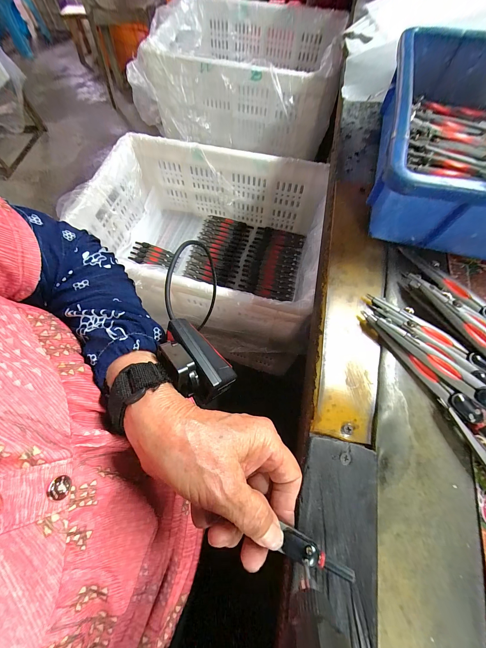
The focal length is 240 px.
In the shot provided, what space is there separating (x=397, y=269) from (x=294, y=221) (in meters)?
0.431

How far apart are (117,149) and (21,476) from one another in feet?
2.000

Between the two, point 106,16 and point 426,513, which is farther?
point 106,16

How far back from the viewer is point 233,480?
5.44 inches

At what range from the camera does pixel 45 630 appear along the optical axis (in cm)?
11.2

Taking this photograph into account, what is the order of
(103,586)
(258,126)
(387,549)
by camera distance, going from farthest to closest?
(258,126)
(387,549)
(103,586)

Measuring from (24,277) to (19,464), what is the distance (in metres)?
0.137

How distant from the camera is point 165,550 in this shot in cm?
19.7

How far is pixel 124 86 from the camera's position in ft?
4.694

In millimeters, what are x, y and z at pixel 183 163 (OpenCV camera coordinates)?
(-138, -366, 543)

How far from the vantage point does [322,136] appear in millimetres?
650

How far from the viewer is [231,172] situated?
541 mm

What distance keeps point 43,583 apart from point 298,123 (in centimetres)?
87.7

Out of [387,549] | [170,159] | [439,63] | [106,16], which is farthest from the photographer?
[106,16]

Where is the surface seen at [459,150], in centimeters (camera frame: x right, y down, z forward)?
(25.3, -20.4, 29.8)

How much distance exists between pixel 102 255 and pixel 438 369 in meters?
0.312

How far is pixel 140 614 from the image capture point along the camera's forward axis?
17.6 cm

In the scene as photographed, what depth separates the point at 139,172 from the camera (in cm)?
56.9

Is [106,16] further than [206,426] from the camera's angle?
Yes

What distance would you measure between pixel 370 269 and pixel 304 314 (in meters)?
0.127

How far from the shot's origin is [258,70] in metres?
0.565

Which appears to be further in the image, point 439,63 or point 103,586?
point 439,63

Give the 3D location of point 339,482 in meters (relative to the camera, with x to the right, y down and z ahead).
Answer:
(0.066, 0.111, 0.171)
